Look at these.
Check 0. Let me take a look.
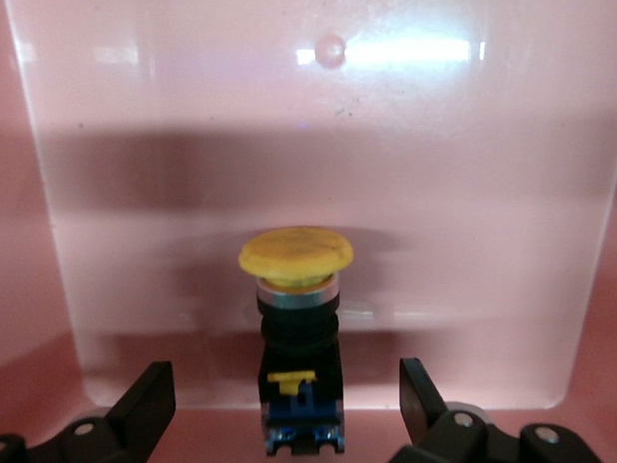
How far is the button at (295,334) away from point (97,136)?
approx. 10.1 cm

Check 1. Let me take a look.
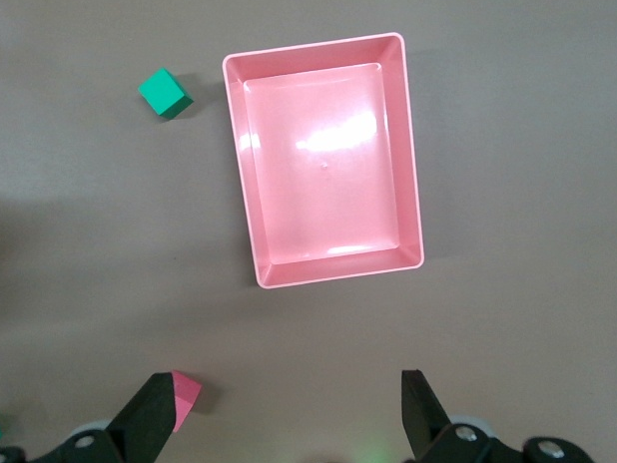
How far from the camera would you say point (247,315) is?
approx. 66.1 cm

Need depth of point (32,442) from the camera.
approx. 69.6 cm

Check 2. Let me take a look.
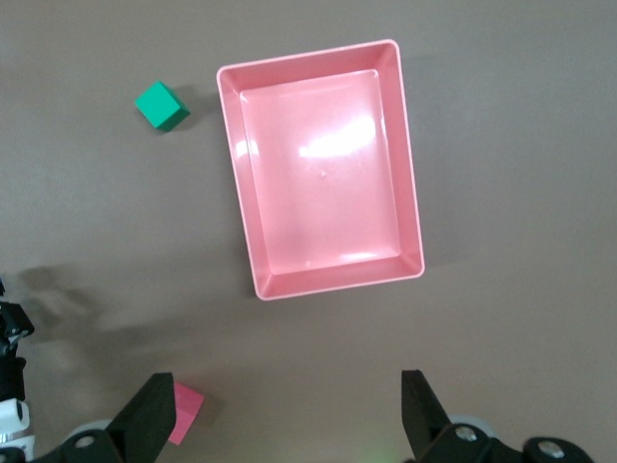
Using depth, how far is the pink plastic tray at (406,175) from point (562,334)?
approx. 41.0 cm

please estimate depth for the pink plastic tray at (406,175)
approx. 53.8 cm

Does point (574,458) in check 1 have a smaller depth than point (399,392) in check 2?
yes

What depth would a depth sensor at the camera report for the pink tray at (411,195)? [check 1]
approx. 55.3 cm

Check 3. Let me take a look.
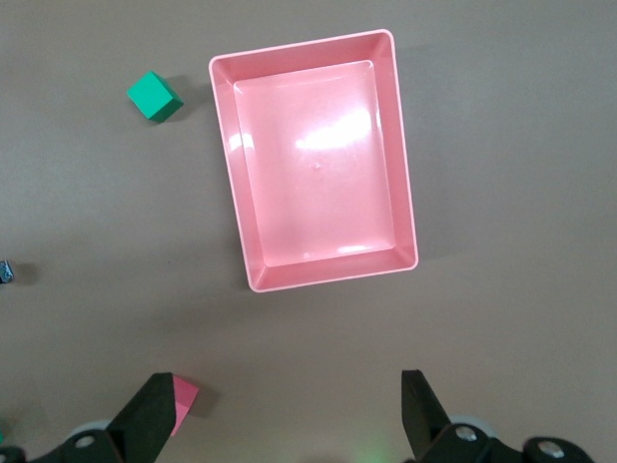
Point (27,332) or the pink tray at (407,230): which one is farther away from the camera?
point (27,332)

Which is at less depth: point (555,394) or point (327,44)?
point (327,44)

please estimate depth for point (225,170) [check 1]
approx. 62.3 cm

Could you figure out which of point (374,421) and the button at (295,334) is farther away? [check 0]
point (374,421)

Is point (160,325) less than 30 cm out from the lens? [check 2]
no

